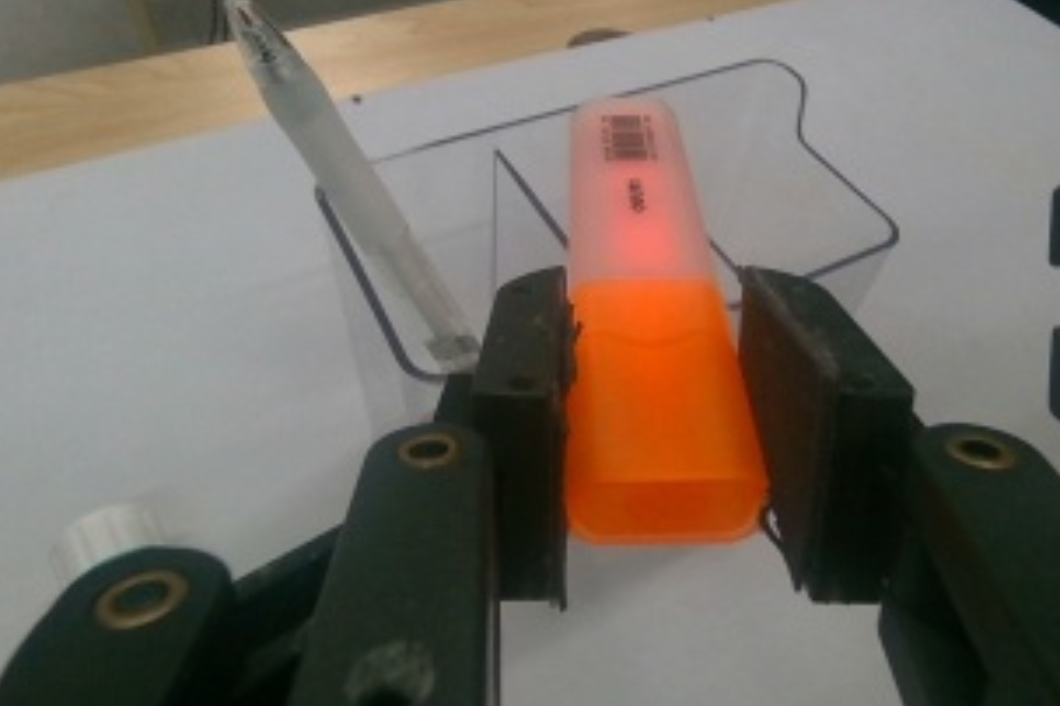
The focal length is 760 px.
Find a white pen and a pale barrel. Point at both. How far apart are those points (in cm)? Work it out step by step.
White pen: at (344, 166), depth ≈ 15.3 cm
Pale barrel: at (631, 200), depth ≈ 11.4 cm
Difference across the image ≈ 5.6 cm
Depth difference = 15.3 − 11.4 = 3.9 cm
Straight-line distance = √(difference across the image² + depth difference²) = √(5.6² + 3.9²) = 6.8 cm
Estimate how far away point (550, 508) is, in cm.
7.6
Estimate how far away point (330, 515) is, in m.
0.219
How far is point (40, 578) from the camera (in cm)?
20.0
